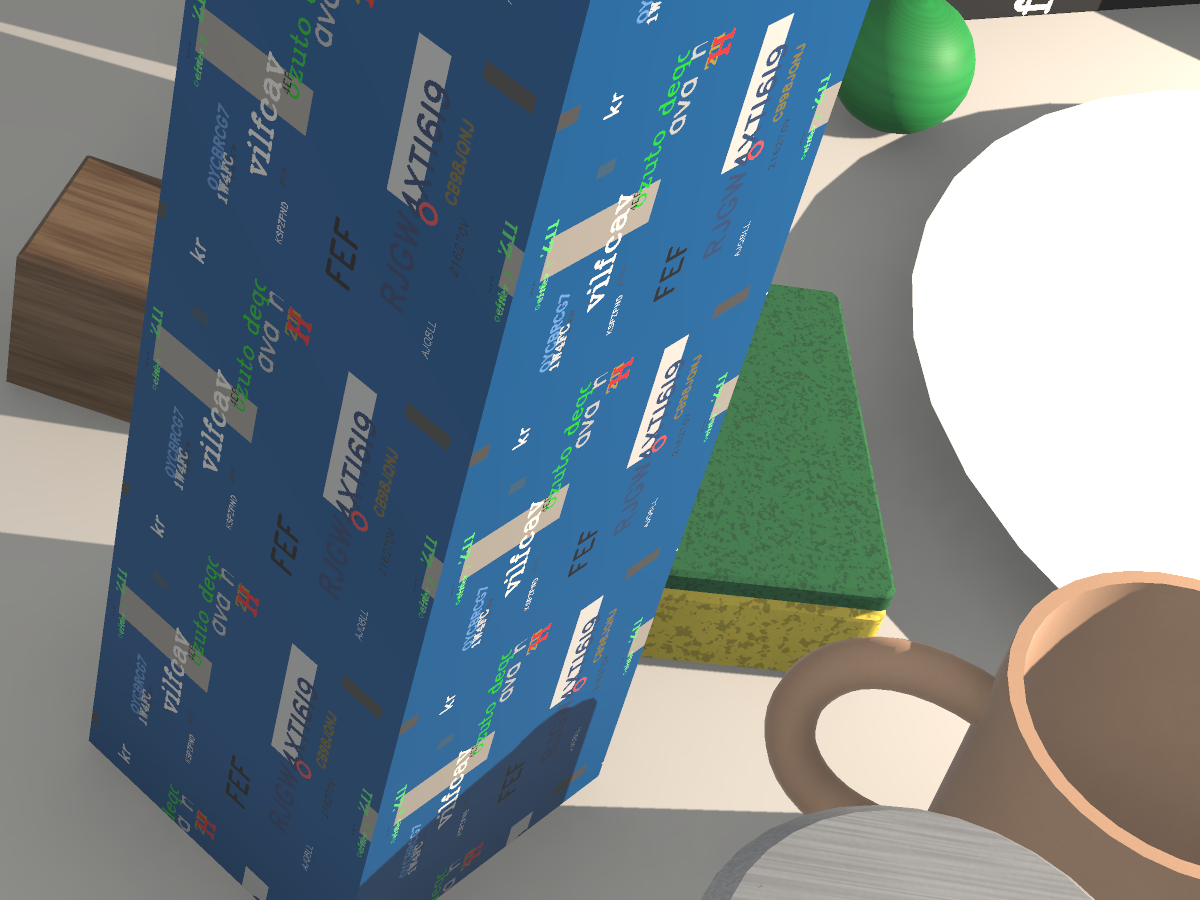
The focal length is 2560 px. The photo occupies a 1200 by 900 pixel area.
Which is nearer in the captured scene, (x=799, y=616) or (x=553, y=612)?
(x=553, y=612)

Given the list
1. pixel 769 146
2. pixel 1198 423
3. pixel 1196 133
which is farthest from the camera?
pixel 1196 133

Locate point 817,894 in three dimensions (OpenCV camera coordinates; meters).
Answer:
(0.032, 0.065, 0.371)

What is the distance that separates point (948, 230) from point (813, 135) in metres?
0.25

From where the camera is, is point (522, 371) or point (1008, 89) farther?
point (1008, 89)

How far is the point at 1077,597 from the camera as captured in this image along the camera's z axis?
1.566 feet

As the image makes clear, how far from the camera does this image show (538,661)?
17.89 inches

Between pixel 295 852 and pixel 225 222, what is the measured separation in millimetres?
128

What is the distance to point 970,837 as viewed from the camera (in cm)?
38.5

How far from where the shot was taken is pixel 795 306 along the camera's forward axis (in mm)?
598

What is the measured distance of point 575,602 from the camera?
45.1 centimetres

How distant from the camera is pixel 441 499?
1.280ft

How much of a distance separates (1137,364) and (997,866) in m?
0.29

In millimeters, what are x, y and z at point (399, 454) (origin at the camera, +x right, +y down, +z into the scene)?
(-31, 1, 392)

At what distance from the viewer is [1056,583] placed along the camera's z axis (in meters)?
0.56

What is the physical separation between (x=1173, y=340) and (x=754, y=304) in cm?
26.3

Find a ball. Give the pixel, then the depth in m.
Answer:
[908, 65], 0.680 m

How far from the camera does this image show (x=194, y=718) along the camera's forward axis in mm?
468
